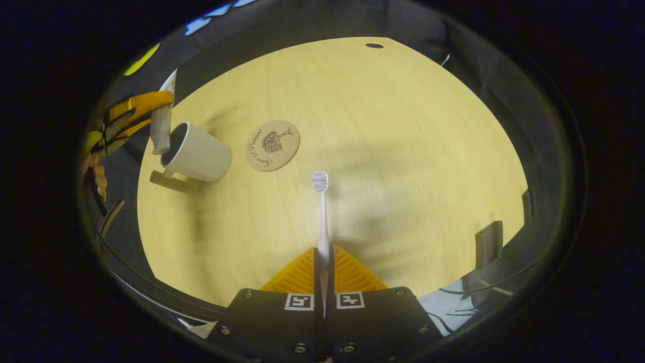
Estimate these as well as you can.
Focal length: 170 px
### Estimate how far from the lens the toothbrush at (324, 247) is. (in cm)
14.0 cm

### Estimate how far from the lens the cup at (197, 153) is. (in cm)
16.5 cm

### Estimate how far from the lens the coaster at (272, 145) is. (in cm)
22.2 cm

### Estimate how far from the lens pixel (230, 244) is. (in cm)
20.1 cm

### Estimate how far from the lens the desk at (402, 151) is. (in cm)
19.0 cm

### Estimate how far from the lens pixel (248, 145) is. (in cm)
23.2 cm

